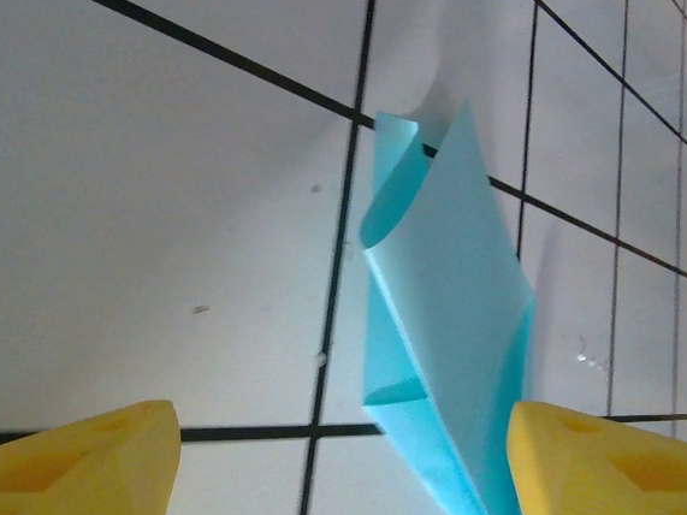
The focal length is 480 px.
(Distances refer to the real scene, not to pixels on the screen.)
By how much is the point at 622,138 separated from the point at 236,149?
0.844 ft

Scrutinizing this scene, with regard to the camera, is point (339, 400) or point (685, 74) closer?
point (339, 400)

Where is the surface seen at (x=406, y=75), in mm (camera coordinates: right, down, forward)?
(23, -66, 171)

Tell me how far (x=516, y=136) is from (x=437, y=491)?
152 millimetres

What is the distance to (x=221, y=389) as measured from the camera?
125mm

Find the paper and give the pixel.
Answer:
[445, 320]

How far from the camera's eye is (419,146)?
17.3 centimetres

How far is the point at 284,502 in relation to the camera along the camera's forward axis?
0.135m

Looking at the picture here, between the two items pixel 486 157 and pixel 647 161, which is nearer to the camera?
pixel 486 157

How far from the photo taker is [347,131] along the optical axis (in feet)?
0.503

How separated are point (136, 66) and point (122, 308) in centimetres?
5.8

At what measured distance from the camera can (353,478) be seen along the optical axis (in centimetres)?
15.1

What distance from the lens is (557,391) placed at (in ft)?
0.755

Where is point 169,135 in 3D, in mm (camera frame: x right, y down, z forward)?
(-44, -31, 117)

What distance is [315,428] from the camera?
0.143m

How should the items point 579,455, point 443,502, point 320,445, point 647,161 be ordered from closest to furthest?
1. point 579,455
2. point 320,445
3. point 443,502
4. point 647,161

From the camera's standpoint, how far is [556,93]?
0.239m

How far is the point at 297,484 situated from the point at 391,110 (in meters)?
0.124
